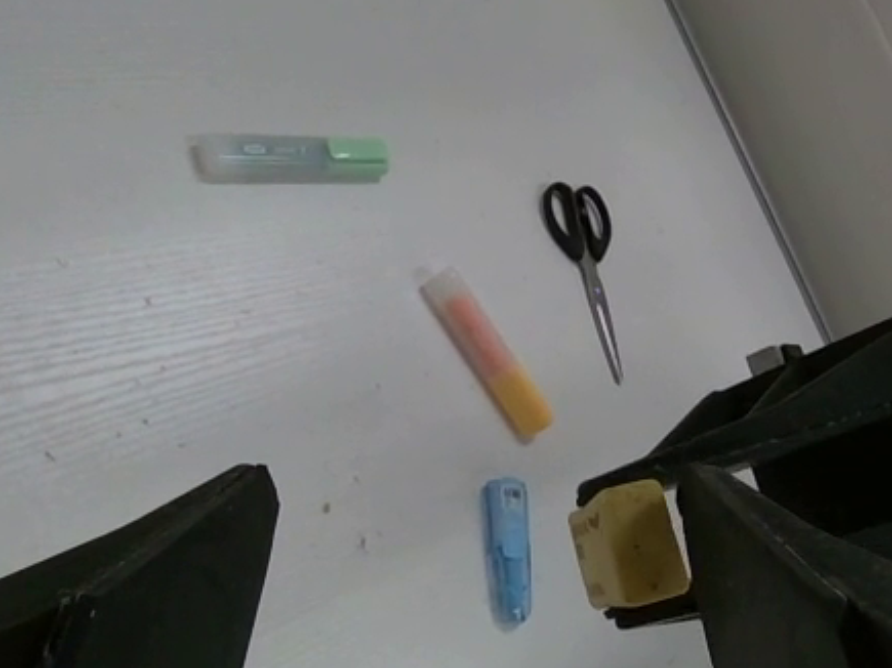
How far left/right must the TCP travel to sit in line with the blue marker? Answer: right by 0.5 centimetres
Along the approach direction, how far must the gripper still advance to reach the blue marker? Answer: 17.2 centimetres
